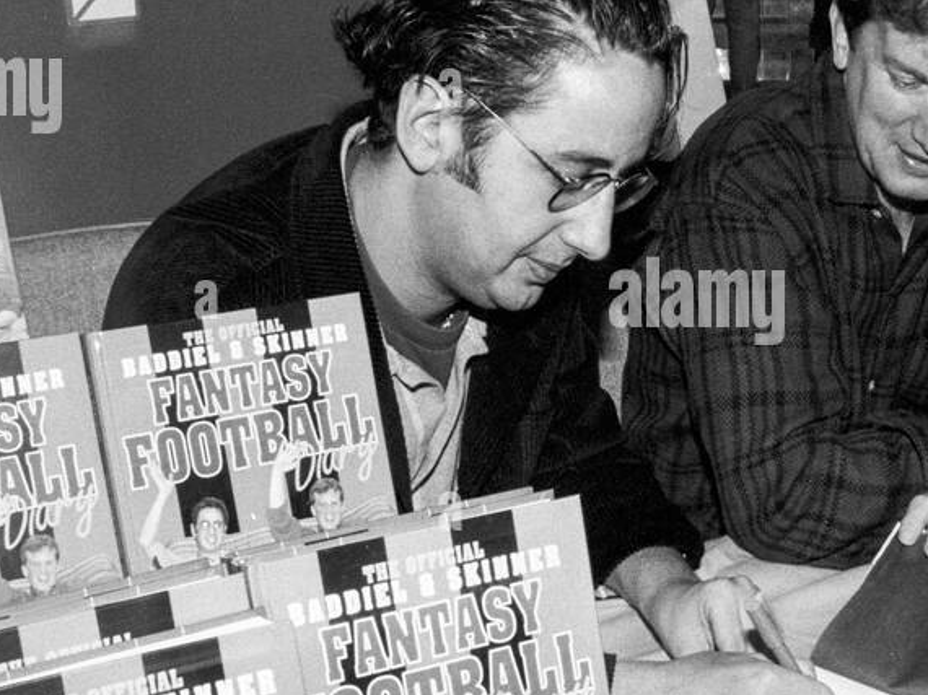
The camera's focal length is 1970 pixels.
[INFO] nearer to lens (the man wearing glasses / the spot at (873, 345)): The man wearing glasses.
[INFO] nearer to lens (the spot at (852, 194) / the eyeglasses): The eyeglasses.
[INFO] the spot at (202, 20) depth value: 2.07 metres.
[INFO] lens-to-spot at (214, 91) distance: 2.09 metres.
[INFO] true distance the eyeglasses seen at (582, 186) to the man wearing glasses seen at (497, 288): 0.12 metres.
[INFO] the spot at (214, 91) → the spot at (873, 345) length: 0.80 metres.
